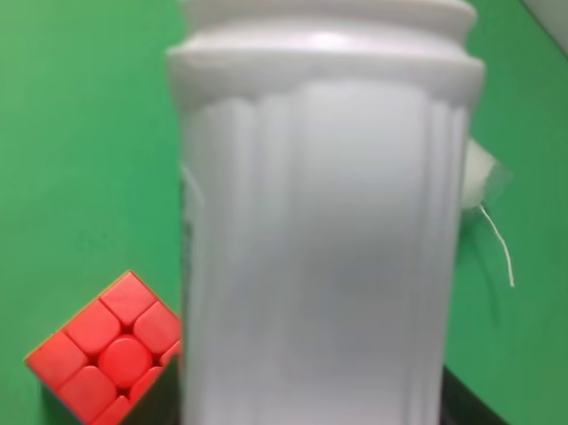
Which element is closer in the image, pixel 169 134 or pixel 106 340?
pixel 106 340

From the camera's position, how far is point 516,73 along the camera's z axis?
0.472 meters

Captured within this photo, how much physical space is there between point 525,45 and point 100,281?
361 mm

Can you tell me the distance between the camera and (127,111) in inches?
14.11

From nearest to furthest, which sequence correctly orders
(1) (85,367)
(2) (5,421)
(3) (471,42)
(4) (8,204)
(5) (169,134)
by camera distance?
(1) (85,367)
(2) (5,421)
(4) (8,204)
(5) (169,134)
(3) (471,42)

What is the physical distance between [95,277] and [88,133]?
0.273 feet

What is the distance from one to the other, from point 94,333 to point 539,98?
1.201 feet

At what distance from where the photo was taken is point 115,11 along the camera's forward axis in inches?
15.02

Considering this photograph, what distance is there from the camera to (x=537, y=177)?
43.8 cm

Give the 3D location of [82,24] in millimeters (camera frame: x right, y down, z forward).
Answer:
(-119, -111, 371)

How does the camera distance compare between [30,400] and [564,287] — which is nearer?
[30,400]

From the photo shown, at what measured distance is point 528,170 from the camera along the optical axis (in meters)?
0.438

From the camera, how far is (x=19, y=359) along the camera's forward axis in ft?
0.963

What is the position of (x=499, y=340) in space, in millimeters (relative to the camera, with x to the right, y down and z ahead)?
(128, 76, 378)

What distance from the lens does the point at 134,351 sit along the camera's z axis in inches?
9.94

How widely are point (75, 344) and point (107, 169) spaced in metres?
0.121

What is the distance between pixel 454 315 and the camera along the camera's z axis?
37.6 centimetres

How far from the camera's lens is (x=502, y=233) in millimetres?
410

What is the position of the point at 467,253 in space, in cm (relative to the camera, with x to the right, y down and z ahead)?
(11.5, 2.5, 39.6)

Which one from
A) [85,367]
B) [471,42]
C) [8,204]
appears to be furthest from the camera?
[471,42]

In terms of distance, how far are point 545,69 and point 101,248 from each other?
35.4 cm

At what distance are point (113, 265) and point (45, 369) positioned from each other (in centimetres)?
8.7
